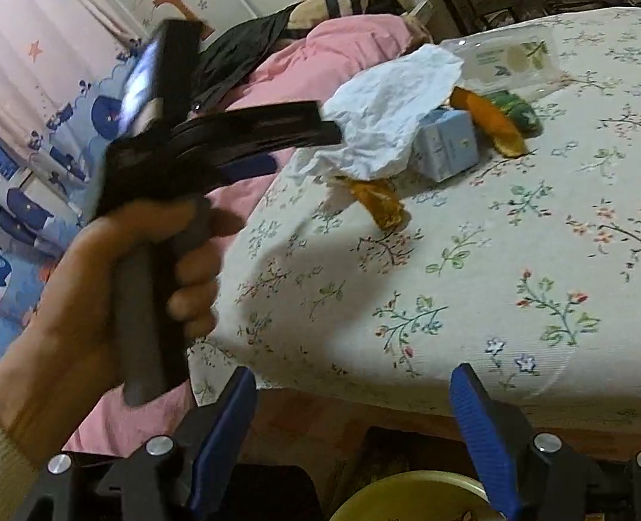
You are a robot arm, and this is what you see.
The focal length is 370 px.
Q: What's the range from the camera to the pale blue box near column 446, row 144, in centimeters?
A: Around 23.7 centimeters.
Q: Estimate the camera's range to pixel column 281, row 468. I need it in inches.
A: Somewhere near 15.1 inches.
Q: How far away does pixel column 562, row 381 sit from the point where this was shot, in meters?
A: 0.128 meters from the camera.
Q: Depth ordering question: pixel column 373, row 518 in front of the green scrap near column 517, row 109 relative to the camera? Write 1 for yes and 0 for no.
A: 0
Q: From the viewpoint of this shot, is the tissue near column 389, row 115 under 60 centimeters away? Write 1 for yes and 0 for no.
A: 1
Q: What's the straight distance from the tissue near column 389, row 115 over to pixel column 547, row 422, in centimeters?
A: It comes to 24.6 centimeters.
